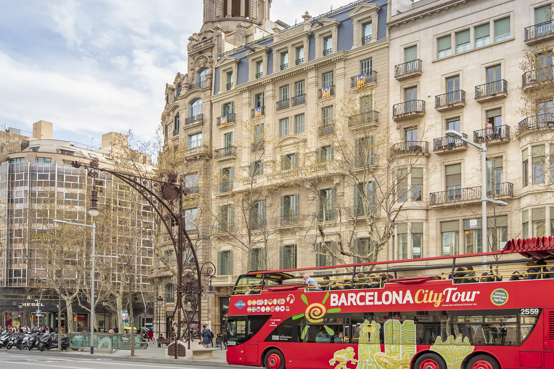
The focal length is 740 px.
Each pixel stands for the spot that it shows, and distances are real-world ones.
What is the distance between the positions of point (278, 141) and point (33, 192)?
3913cm

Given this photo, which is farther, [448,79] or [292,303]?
[448,79]

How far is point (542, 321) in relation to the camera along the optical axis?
1816 cm

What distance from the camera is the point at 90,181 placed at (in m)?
76.3

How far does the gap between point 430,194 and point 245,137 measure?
16.7 m

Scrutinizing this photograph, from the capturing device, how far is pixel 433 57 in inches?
1689

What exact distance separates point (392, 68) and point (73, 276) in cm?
3444

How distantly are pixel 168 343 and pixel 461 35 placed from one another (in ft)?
79.0

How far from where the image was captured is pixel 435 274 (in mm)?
20833

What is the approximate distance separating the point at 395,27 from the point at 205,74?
19180 mm

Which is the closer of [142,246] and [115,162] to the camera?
[115,162]

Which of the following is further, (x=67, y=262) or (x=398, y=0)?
(x=67, y=262)

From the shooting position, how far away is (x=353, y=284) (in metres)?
22.5

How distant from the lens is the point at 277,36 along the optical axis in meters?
52.6

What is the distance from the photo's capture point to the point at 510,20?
3925 centimetres

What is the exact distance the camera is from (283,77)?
168ft

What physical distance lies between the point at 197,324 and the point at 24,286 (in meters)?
31.8

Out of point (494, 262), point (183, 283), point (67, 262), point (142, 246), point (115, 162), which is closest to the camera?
point (494, 262)

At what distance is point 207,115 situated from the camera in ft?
189

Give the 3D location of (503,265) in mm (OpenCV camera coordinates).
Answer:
(5952, 2135, 19250)

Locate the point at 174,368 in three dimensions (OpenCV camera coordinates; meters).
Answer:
(-3.74, 6.75, 28.08)

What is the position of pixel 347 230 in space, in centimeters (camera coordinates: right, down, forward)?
(436, 278, 4543)

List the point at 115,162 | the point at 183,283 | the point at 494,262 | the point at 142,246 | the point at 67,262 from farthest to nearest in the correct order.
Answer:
1. the point at 142,246
2. the point at 67,262
3. the point at 115,162
4. the point at 183,283
5. the point at 494,262
